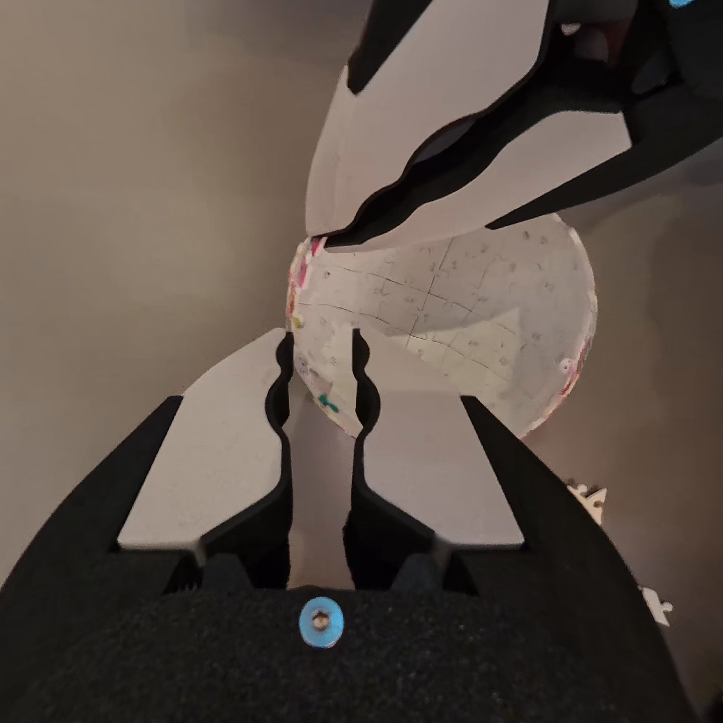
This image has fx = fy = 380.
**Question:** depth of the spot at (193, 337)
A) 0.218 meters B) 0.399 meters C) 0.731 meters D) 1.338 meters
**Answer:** A

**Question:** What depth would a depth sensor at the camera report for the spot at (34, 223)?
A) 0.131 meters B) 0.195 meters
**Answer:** B

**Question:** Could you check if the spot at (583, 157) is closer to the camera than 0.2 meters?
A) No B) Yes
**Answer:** B

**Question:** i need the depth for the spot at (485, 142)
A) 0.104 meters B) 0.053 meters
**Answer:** A

